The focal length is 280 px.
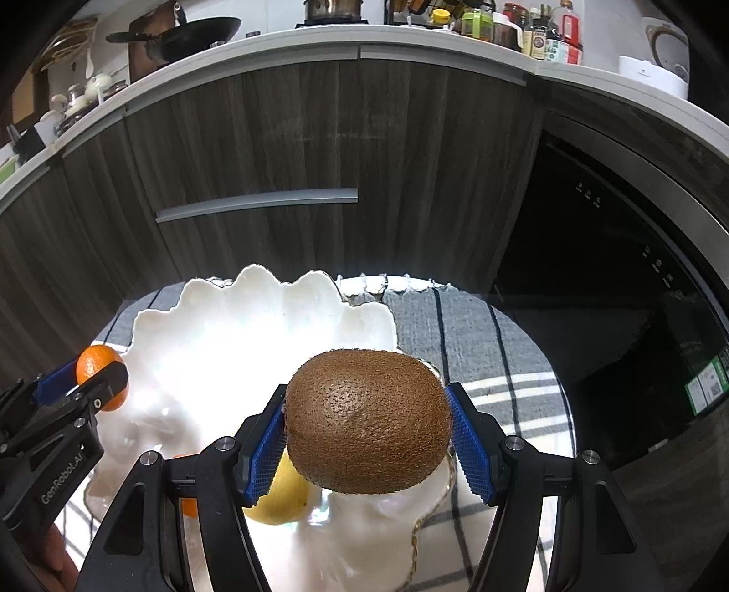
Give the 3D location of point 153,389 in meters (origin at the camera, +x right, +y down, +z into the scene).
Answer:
(-0.197, 0.069, 0.195)

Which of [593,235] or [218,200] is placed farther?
[218,200]

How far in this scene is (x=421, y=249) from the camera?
2.420 ft

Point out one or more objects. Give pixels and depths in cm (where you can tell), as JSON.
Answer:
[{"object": "brown kiwi", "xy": [367, 422], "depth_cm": 7.9}, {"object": "black appliance", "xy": [614, 272]}]

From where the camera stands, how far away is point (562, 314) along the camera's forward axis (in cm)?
46.6

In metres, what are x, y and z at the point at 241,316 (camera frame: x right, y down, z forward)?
(-0.116, 0.002, 0.236)

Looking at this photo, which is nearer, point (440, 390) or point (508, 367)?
point (440, 390)

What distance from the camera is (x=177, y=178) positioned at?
52.8cm

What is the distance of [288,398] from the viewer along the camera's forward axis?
0.094 metres

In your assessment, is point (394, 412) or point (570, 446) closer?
point (394, 412)

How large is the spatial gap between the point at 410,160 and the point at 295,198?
11.07 inches

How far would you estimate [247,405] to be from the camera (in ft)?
0.716

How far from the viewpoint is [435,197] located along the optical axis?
0.620 metres

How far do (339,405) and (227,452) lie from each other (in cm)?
3.7

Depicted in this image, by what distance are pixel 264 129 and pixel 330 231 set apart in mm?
310

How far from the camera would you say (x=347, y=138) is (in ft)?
1.671

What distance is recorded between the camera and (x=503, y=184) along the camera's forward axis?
1.899ft

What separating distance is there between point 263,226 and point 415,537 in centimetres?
71.4
